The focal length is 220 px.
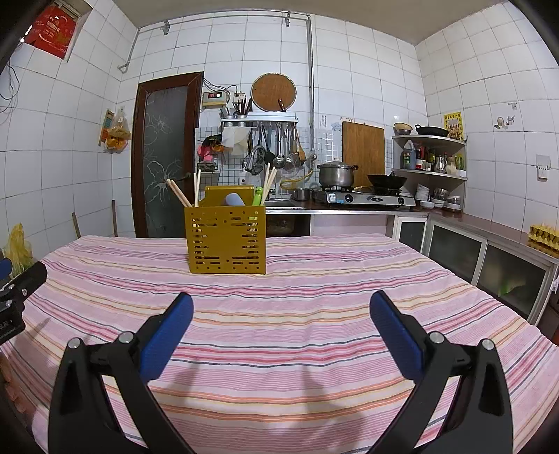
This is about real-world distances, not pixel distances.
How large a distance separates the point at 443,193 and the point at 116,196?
3005 millimetres

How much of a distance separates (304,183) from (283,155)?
27.5 cm

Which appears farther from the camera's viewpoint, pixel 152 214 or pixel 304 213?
pixel 152 214

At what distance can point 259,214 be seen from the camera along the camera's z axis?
38.3 cm

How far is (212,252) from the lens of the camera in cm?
38.8

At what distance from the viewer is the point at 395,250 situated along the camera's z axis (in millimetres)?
483

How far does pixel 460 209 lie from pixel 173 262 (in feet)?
6.774

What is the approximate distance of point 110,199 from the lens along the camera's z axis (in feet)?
4.926

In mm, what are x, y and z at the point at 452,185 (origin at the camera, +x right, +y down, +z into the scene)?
(1588, -403, 1490)

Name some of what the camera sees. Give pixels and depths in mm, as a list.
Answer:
- pale blue handle (234, 200): 381 mm
- striped tablecloth (314, 279): 369 mm
- gas stove (367, 200): 1286 mm
- yellow perforated utensil holder (226, 239): 386 mm
- green utensil (258, 196): 440 mm
- pot (337, 174): 1326 mm

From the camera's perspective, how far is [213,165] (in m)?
1.435

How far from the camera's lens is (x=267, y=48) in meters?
1.394

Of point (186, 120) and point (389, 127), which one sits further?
point (389, 127)

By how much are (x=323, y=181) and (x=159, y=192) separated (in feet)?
4.404

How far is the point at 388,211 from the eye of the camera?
1.243 m

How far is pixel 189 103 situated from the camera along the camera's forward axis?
1.452 metres

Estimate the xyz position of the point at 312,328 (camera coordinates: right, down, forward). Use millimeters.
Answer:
(39, 121, 243)

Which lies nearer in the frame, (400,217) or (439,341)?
(439,341)
